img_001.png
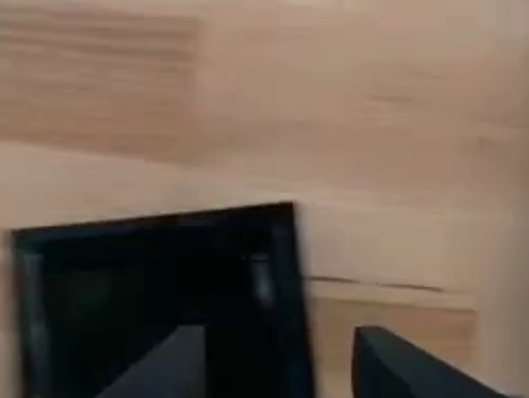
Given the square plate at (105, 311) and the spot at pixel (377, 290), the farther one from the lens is the spot at pixel (377, 290).
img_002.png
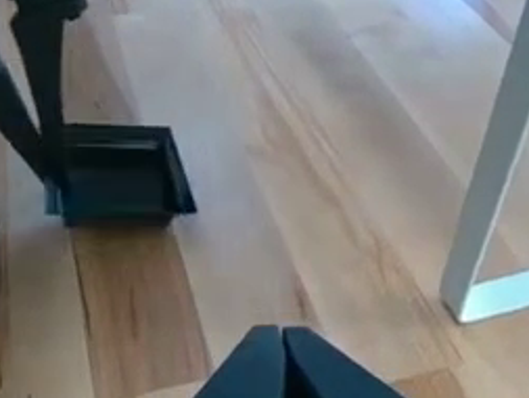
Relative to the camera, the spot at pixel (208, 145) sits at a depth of 342mm.
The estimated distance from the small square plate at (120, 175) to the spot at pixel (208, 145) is 52mm.
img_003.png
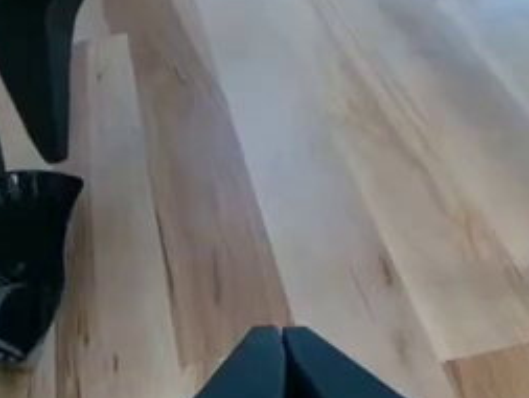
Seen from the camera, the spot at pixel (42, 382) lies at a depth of 235mm.
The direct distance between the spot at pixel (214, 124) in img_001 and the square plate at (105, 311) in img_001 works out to 58mm.
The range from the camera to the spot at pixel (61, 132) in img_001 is 174mm.
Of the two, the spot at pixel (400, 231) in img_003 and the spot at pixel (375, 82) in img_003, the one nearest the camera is the spot at pixel (400, 231) in img_003.
